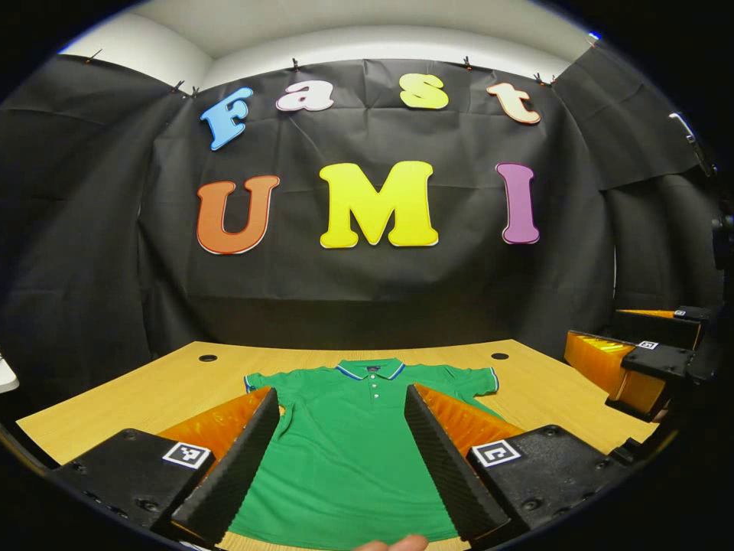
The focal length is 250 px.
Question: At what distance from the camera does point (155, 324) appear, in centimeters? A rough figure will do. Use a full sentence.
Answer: The range from the camera to point (155, 324) is 61 cm.

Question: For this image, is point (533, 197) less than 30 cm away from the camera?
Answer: no

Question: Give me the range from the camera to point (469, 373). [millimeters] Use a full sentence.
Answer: Point (469, 373) has a depth from the camera of 500 mm.

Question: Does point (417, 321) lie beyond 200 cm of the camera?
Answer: no

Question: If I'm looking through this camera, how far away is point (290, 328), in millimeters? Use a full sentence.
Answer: The distance from the camera to point (290, 328) is 681 mm.

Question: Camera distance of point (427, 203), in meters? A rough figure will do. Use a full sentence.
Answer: In camera coordinates, point (427, 203) has a depth of 0.71 m.

